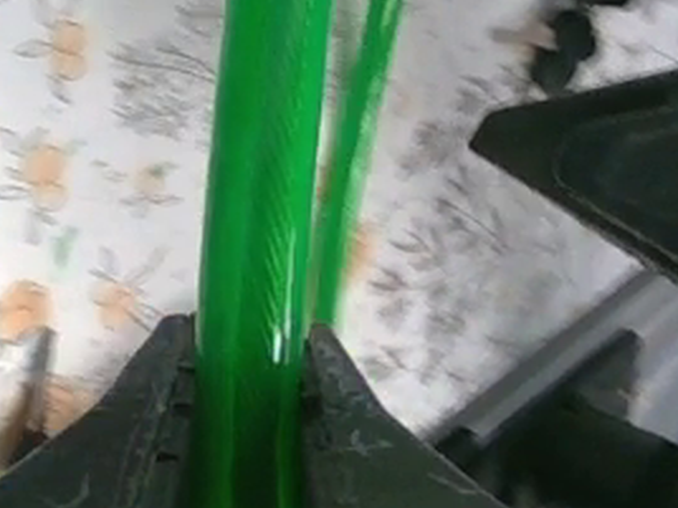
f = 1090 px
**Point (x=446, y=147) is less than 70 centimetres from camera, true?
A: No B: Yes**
B

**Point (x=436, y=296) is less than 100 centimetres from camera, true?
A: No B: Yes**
B

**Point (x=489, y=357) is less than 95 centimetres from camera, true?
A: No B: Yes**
B

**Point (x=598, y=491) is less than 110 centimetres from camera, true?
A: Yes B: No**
A

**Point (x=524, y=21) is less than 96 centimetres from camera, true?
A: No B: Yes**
B

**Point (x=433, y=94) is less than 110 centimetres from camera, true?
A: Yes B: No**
A

